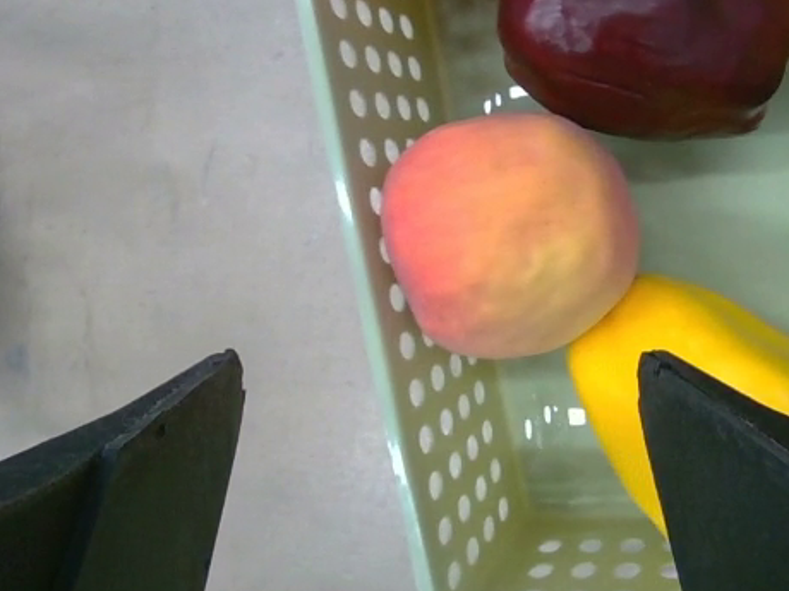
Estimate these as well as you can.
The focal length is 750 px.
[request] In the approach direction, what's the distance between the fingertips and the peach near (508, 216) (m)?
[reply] Estimated 0.057 m.
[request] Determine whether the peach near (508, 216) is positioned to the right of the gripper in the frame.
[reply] yep
